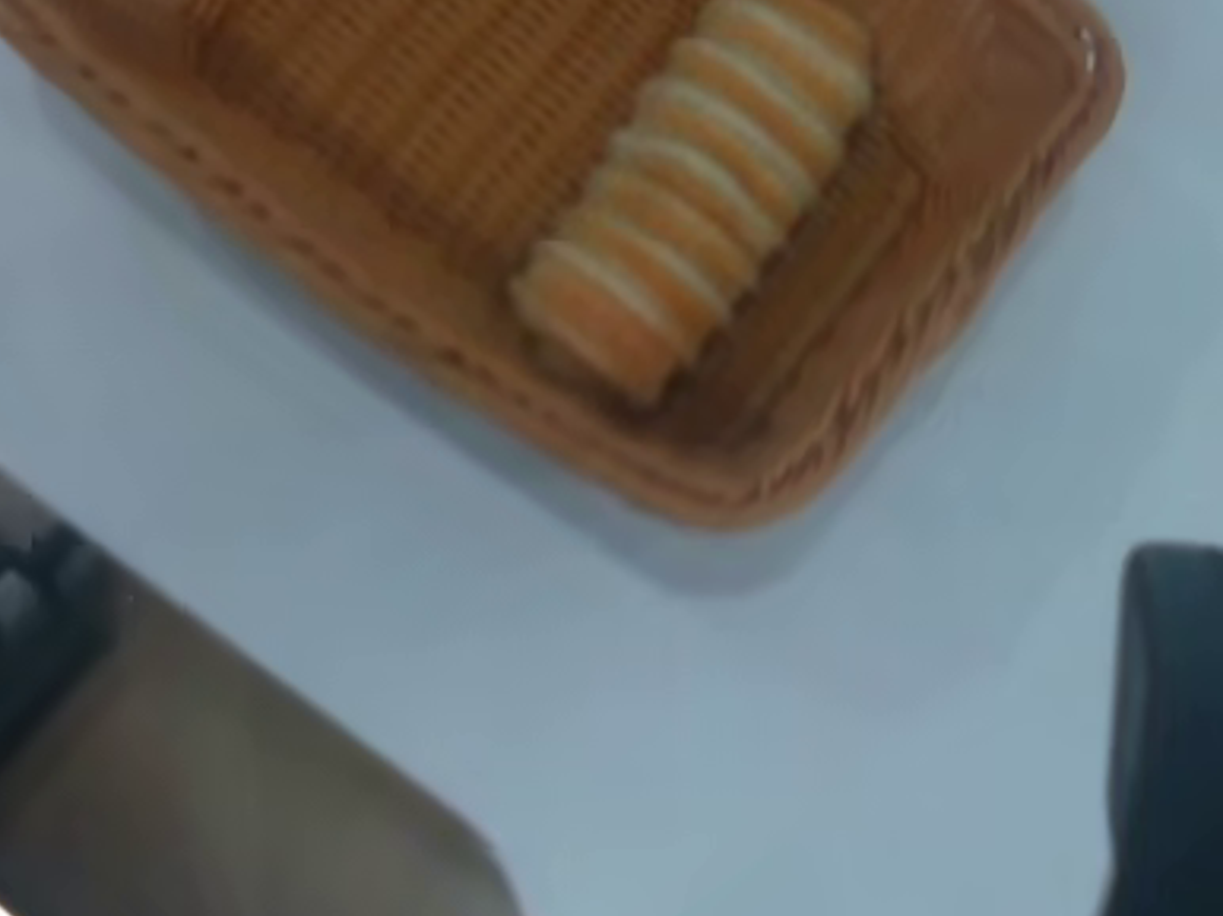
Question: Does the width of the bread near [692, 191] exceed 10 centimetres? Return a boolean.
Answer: false

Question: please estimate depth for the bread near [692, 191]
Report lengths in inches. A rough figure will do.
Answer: Approximately 22 inches.

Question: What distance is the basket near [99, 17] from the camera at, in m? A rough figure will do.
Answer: 0.58 metres, roughly.

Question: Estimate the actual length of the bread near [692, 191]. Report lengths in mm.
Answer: around 141 millimetres

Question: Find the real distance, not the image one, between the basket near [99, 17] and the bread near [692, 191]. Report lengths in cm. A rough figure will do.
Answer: Straight line: 18 centimetres.

